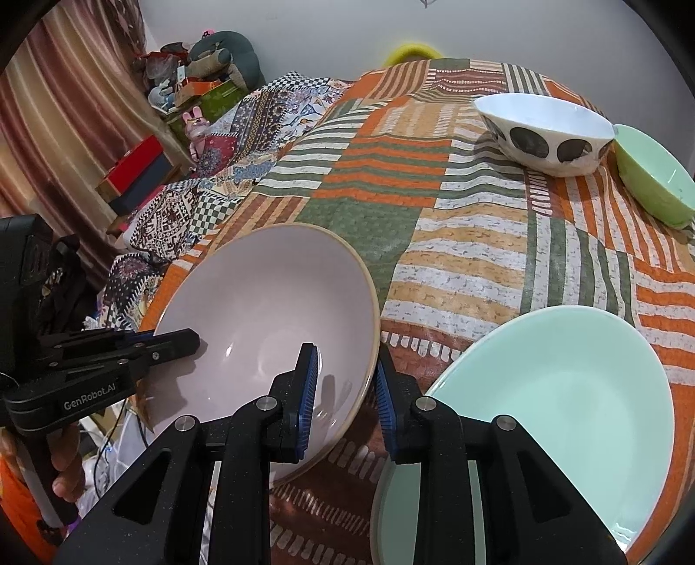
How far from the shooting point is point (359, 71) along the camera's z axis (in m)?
1.111

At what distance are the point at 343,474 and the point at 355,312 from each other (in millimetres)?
88

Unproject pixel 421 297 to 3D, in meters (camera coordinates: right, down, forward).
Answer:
(0.049, 0.005, 0.155)

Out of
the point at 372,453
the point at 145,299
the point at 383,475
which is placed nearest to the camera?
the point at 383,475

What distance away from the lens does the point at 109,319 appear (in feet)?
1.504

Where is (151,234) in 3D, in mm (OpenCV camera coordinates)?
(-500, -147, 578)

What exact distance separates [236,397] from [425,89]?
628 mm

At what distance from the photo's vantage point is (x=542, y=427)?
0.094 m

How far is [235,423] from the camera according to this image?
0.069 metres

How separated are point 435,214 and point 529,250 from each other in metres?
0.075

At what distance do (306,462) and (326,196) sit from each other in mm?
219

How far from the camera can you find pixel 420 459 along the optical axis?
0.216 feet

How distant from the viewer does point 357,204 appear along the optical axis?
0.222m

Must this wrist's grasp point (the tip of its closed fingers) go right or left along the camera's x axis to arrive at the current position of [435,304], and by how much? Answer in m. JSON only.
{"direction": "right", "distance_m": 0.055}

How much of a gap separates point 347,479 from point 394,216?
0.182m

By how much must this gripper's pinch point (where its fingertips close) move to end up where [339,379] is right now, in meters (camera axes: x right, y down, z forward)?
(-0.001, 0.010, 0.003)

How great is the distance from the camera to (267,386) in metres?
0.166

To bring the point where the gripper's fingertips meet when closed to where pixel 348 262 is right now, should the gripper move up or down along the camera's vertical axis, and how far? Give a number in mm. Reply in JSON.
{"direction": "up", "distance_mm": 51}

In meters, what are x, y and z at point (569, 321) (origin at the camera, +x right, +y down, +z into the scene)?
(0.119, 0.017, 0.100)

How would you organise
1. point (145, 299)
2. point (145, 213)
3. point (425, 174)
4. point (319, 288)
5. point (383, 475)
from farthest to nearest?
1. point (145, 213)
2. point (145, 299)
3. point (425, 174)
4. point (319, 288)
5. point (383, 475)

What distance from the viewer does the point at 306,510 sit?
110 millimetres

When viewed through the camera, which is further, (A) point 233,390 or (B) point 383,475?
(A) point 233,390

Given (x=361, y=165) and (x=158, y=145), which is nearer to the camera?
(x=361, y=165)

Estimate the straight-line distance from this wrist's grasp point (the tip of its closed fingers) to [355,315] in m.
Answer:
0.025

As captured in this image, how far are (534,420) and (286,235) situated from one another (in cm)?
18.1

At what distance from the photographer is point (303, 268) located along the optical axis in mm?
166

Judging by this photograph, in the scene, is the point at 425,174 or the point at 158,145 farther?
the point at 158,145
